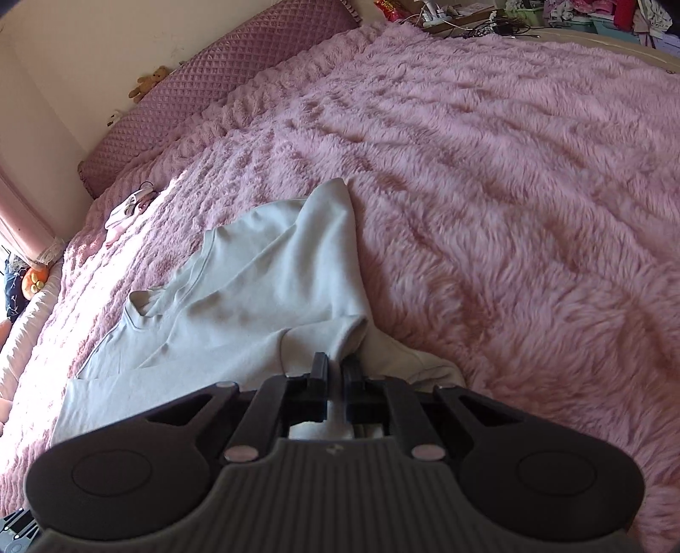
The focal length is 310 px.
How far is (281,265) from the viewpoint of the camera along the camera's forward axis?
272 mm

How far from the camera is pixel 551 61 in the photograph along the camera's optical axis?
0.979 ft

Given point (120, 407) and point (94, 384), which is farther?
point (94, 384)

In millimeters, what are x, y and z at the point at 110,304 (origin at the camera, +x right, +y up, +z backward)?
(-452, -38, -524)

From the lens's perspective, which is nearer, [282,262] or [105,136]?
[282,262]

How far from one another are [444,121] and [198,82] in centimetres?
180.5

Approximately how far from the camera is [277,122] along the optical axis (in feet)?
2.831

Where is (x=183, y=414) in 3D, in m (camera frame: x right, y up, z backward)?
(-0.041, -0.034, -0.073)

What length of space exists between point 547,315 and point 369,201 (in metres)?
0.181

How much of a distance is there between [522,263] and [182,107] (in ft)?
6.594

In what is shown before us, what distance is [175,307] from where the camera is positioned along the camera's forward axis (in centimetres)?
33.6

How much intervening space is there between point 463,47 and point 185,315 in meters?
0.789

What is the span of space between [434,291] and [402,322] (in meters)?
0.025

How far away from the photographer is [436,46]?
0.606 metres

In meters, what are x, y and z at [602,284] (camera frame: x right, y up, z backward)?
(0.133, 0.000, -0.117)

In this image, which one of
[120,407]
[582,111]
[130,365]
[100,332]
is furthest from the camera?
[100,332]

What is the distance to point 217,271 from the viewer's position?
330 mm

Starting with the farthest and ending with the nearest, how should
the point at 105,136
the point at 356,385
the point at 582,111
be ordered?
the point at 105,136
the point at 582,111
the point at 356,385

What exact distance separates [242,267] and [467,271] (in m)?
0.218

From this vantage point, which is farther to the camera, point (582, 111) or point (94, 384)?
point (94, 384)

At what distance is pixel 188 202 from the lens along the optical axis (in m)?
0.698

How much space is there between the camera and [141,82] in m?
1.527

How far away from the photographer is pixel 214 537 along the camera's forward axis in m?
0.034
